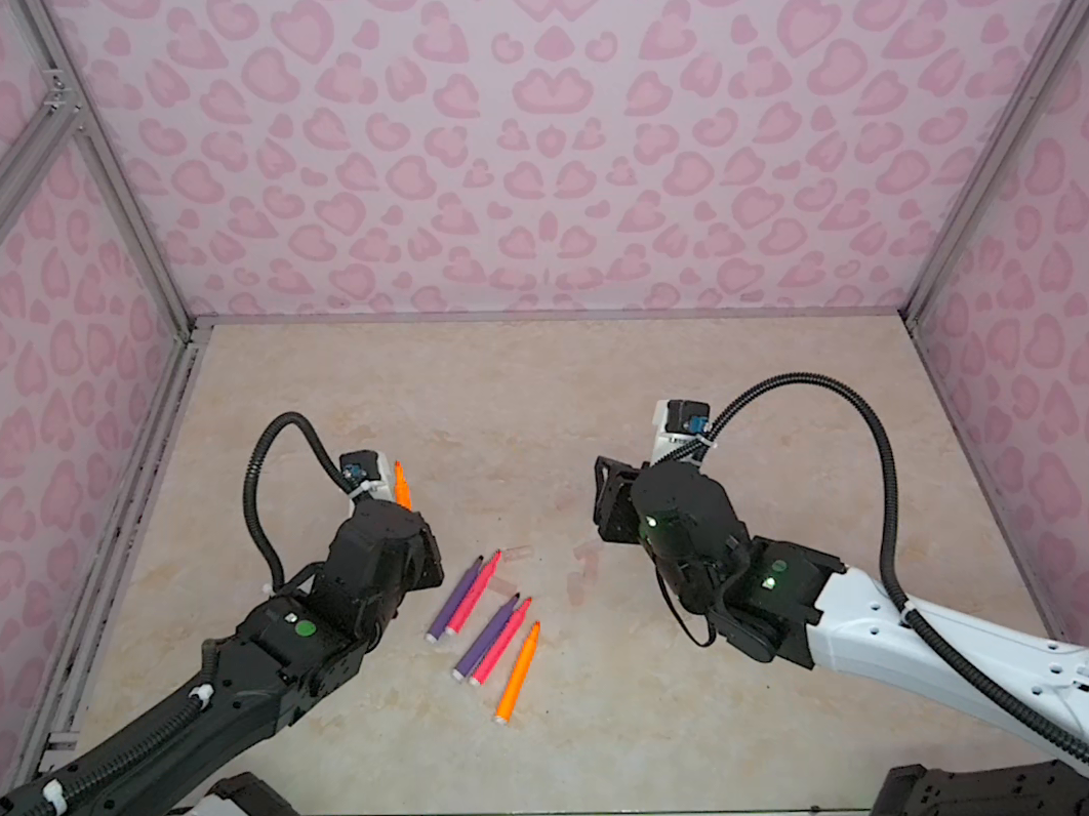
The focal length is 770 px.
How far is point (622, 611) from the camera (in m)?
0.92
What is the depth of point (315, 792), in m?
0.80
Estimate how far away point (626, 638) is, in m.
0.90
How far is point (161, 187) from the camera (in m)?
1.08
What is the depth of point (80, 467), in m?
1.01
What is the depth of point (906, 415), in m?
1.11
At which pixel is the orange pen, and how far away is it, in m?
(524, 656), 0.879 m
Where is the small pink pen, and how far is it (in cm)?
(468, 605), 91.8 cm
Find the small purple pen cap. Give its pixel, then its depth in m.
(443, 621), 0.905 m
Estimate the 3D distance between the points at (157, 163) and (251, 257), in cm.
18.6
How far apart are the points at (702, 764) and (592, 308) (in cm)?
69.5
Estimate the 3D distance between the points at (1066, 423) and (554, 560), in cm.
66.2
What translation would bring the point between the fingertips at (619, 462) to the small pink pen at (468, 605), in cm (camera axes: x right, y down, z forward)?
-16.5, 18.3, 11.6
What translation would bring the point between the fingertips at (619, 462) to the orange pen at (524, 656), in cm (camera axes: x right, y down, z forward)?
-9.8, 23.0, 7.7
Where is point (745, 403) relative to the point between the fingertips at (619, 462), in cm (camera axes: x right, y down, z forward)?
8.9, -6.6, -13.8
